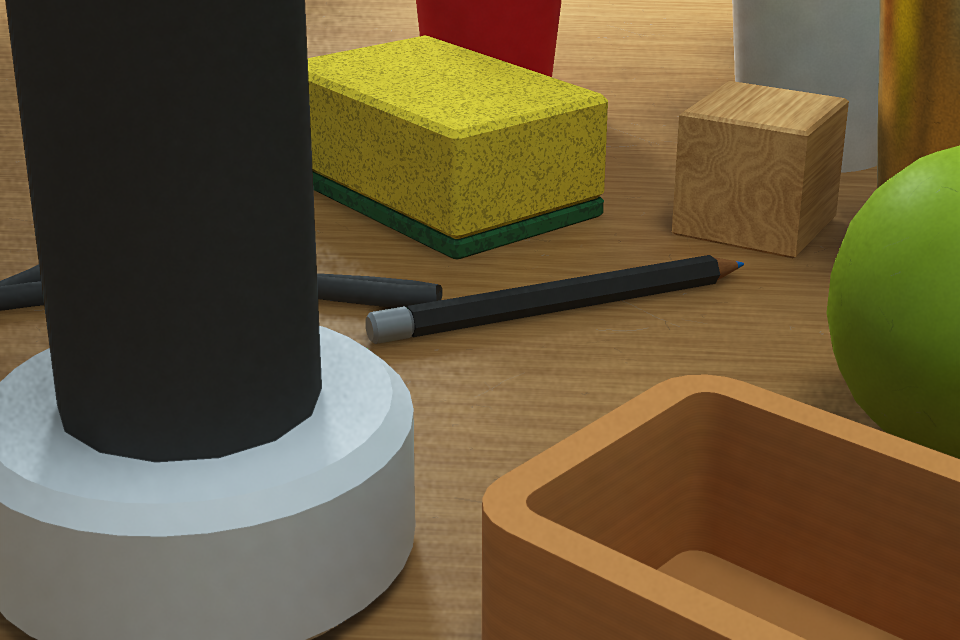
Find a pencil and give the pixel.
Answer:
(545, 298)

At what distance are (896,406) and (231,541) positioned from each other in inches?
5.62

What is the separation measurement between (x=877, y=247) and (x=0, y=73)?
1.386 ft

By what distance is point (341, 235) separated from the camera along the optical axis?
46.3 centimetres

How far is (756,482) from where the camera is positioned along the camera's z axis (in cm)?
28.9

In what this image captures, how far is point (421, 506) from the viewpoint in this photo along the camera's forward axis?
32.3cm

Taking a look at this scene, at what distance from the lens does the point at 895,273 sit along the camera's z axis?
310mm

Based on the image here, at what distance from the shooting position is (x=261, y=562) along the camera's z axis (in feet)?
0.86

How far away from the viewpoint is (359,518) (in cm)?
27.5

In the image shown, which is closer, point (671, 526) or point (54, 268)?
point (54, 268)

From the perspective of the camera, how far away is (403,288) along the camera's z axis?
0.41m

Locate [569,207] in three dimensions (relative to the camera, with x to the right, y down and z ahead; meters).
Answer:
(0.028, -0.035, 0.469)

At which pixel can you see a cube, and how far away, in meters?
(759, 167), 0.442 meters

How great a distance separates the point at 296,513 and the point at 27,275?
0.19m

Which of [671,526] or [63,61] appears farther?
[671,526]

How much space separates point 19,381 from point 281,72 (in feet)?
0.29

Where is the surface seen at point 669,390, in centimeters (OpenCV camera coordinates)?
(3.6, 1.3, 28.9)

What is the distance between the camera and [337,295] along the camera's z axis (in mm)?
415

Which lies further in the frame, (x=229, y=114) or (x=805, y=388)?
(x=805, y=388)
